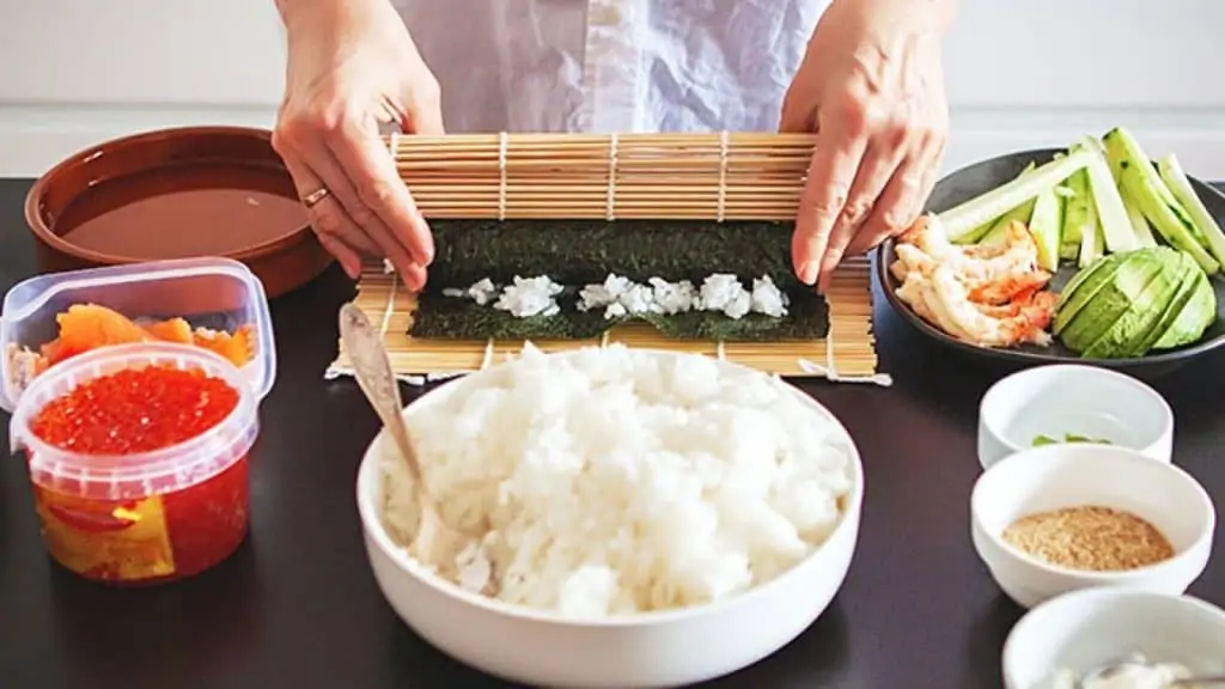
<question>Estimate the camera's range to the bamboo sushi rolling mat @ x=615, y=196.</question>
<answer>121.9cm</answer>
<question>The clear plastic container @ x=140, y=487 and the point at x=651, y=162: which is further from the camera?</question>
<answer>the point at x=651, y=162</answer>
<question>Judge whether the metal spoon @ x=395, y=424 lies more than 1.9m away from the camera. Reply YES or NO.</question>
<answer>NO</answer>
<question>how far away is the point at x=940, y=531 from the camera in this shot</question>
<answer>106.1cm</answer>
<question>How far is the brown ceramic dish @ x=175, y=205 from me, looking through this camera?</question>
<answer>128.8cm</answer>
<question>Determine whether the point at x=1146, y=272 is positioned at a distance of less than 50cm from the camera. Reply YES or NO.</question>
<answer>NO</answer>
